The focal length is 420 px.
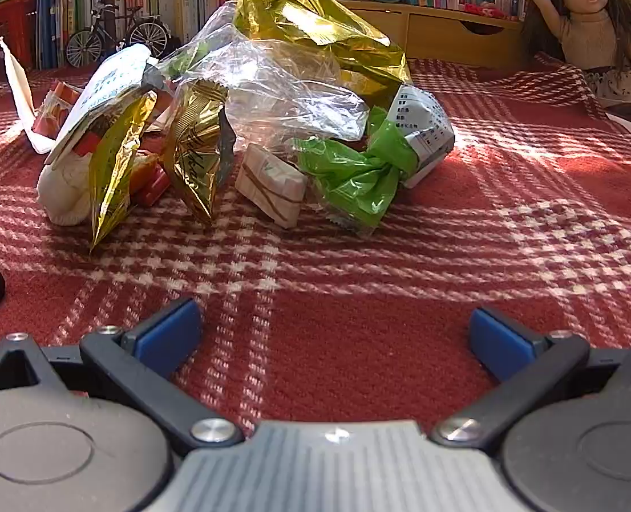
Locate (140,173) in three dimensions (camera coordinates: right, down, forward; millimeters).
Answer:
(-90, -40, 201)

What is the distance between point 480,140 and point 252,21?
0.191 meters

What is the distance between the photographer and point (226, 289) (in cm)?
16.6

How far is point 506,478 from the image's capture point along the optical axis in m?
0.047

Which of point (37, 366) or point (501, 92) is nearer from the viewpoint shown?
point (37, 366)

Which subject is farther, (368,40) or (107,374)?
(368,40)

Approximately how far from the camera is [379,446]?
56 mm

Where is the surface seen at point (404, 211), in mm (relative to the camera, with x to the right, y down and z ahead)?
(46, -23, 217)

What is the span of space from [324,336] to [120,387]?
0.286 ft

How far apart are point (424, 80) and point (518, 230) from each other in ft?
1.029

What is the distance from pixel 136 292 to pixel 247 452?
126 mm

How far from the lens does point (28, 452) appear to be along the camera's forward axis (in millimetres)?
47

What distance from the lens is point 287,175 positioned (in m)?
0.197

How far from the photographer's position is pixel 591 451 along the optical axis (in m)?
0.046

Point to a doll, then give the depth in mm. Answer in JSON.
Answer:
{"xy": [589, 24], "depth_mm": 413}

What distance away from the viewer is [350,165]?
0.193m

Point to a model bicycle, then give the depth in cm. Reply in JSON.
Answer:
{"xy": [114, 33], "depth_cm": 55.9}

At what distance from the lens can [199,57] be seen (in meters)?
0.213

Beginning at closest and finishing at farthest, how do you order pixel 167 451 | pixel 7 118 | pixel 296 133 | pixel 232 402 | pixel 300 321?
1. pixel 167 451
2. pixel 232 402
3. pixel 300 321
4. pixel 296 133
5. pixel 7 118
